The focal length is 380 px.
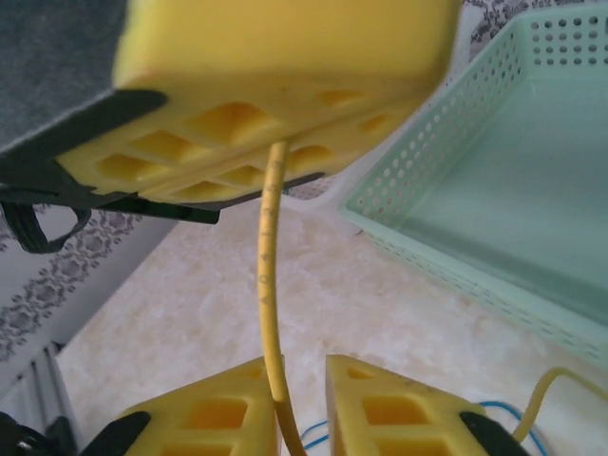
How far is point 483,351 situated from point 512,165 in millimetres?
212

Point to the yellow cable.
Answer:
(267, 256)

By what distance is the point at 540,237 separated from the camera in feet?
1.109

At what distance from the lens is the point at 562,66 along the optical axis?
1.433ft

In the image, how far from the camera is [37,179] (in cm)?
5.8

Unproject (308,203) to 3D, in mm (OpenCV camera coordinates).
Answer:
(4, -28, 374)

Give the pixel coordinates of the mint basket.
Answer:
(446,161)

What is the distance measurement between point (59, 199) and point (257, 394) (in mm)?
54

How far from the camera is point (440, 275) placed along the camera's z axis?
0.334 meters

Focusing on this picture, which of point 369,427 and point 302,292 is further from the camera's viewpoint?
point 302,292

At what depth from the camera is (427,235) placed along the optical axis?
0.406m

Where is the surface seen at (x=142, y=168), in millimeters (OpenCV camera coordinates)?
(-27, -11, 62)

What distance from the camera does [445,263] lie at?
278mm

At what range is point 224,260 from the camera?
572mm

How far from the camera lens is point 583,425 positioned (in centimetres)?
24.5

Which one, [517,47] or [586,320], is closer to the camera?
[586,320]

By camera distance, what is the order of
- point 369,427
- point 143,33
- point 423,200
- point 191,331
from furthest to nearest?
point 191,331
point 423,200
point 369,427
point 143,33

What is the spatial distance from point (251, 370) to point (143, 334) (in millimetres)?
542

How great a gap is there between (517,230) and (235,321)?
33.6cm
